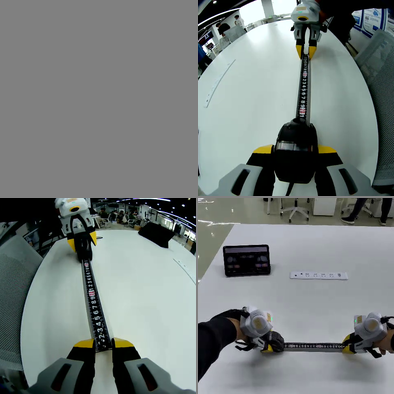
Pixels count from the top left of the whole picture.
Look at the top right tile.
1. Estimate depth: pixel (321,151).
0.079 m.
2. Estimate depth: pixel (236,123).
0.175 m.
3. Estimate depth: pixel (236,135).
0.159 m.
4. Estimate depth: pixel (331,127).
0.153 m.
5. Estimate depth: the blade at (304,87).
0.207 m.
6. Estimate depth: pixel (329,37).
0.403 m.
